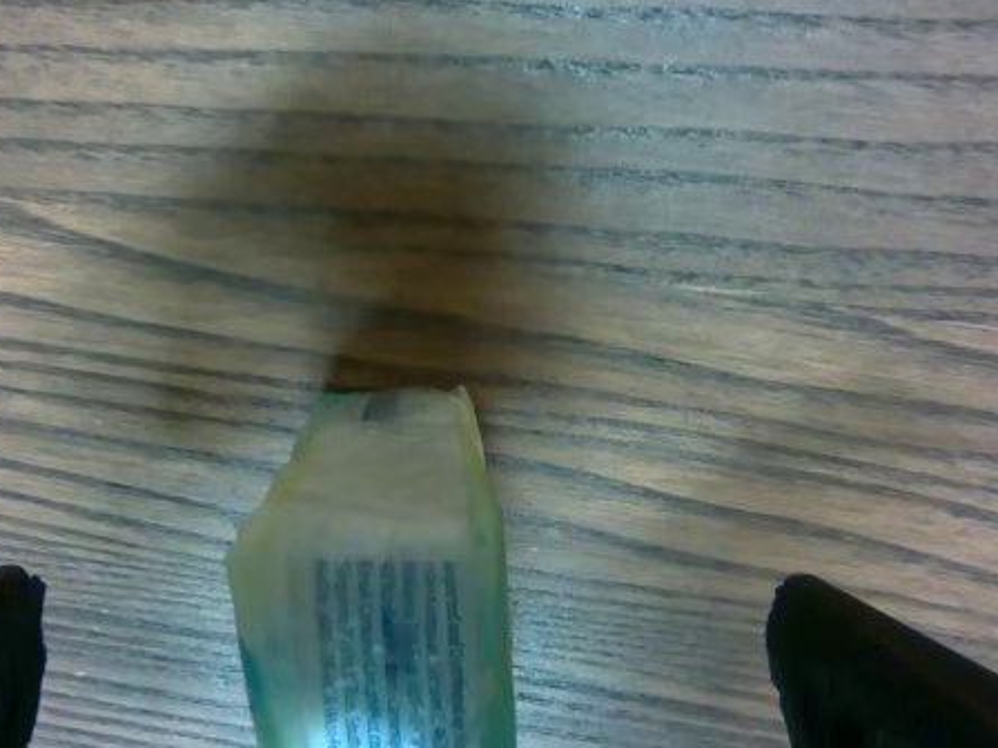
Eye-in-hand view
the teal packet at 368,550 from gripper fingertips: 1.6 cm
